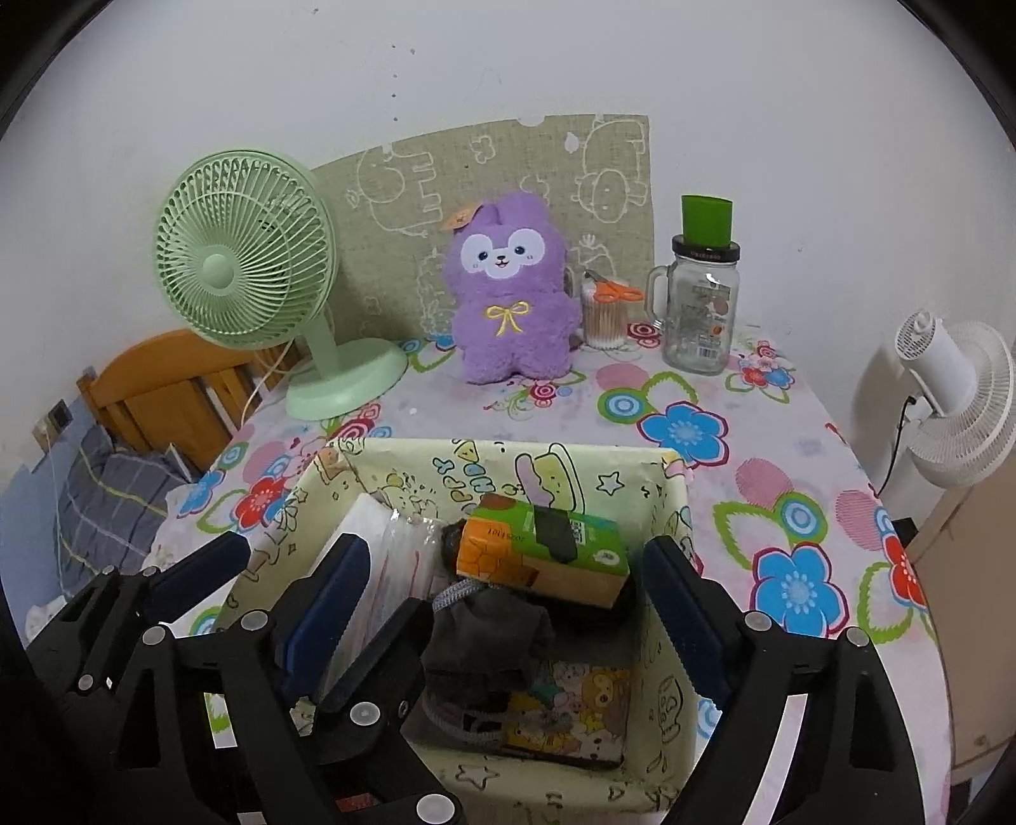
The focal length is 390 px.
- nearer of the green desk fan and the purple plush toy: the green desk fan
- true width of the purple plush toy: 12 centimetres
